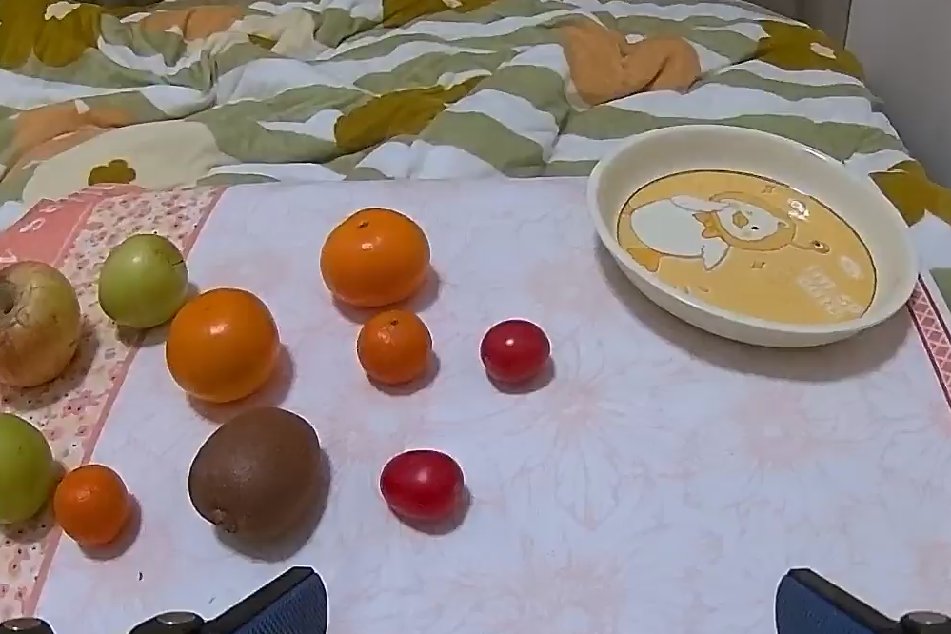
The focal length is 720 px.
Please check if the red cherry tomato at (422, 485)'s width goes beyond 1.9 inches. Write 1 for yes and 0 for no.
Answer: 0
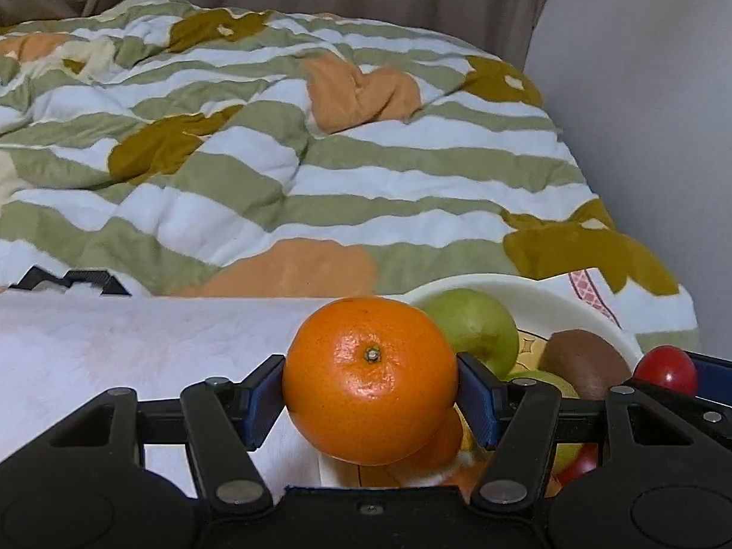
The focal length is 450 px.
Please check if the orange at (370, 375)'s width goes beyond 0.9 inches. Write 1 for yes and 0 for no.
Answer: 1
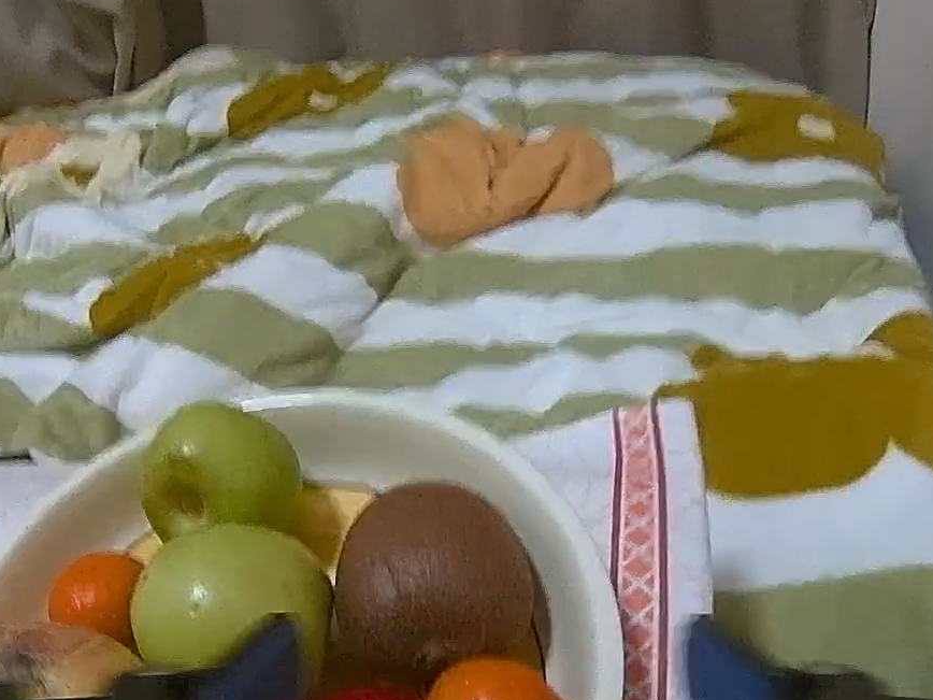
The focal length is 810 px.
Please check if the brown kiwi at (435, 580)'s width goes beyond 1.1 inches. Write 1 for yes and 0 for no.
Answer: 1
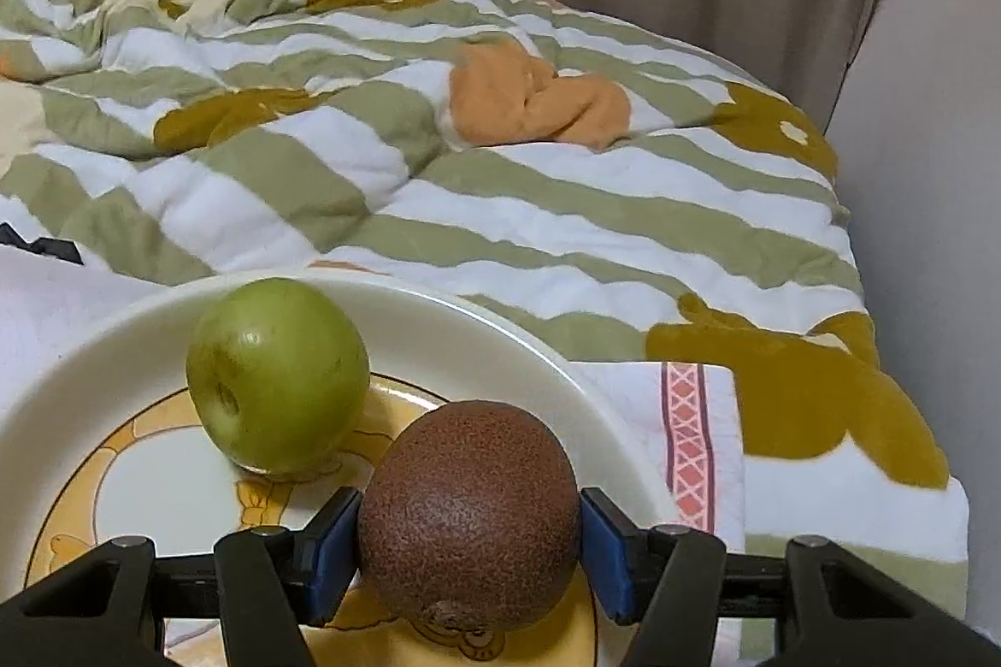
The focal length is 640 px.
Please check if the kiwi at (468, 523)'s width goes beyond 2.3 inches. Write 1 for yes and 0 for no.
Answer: 0
